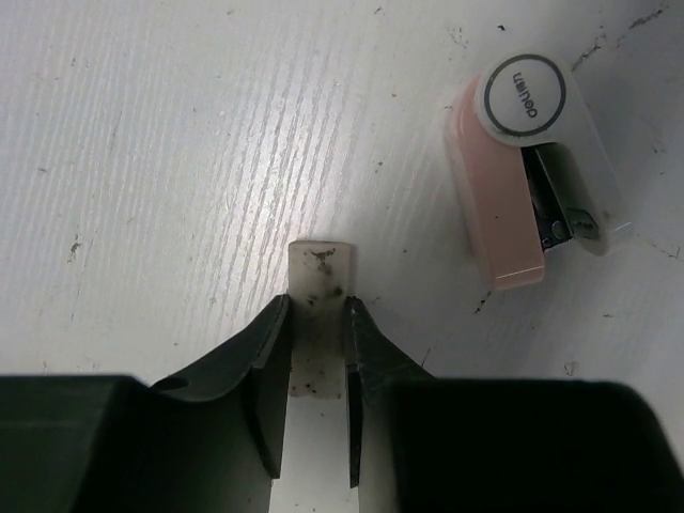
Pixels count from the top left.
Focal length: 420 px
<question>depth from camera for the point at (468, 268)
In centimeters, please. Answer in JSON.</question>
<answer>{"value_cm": 14.5}</answer>
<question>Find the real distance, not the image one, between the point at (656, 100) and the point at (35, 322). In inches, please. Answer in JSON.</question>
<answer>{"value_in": 9.3}</answer>
